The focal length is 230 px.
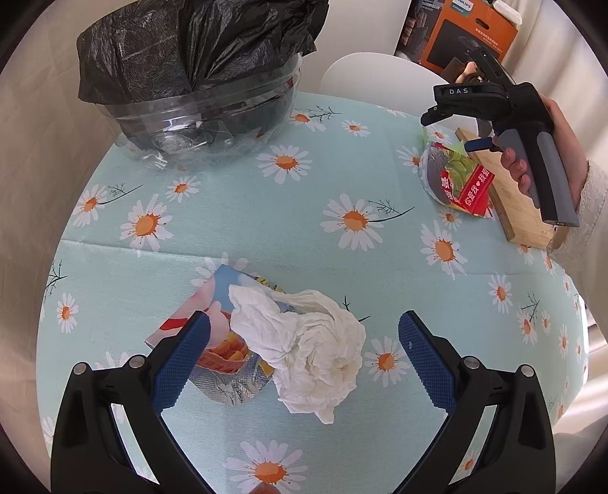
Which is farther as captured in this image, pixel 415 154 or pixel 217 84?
pixel 415 154

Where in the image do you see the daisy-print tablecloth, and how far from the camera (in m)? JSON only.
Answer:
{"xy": [236, 213], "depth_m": 0.205}

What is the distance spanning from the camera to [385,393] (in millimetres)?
149

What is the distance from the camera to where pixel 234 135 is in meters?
0.191

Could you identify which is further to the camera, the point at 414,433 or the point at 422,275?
the point at 422,275

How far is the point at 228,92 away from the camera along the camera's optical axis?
0.138 m

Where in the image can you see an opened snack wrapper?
(213, 342)

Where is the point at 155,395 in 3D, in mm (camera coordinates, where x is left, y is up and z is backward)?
(48, -48, -54)

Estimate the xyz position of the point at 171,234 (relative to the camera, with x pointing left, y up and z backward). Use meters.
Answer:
(0.119, 0.012, -0.187)

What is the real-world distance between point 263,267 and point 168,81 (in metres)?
0.161

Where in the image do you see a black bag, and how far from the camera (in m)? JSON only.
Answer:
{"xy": [198, 65], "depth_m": 0.104}

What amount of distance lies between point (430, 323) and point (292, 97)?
0.878 ft

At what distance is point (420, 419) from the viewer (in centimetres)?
13.8

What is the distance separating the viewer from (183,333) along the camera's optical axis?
84 millimetres

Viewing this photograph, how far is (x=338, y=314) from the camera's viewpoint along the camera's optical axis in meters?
0.127

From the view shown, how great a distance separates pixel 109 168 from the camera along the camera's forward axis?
21.5 cm

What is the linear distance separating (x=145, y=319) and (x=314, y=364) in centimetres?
13.7

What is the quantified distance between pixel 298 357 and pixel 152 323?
4.76 inches

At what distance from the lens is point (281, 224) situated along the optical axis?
0.205m

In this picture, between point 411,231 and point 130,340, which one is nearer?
point 130,340

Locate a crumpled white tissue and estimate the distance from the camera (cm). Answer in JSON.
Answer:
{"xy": [308, 348], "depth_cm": 11.8}
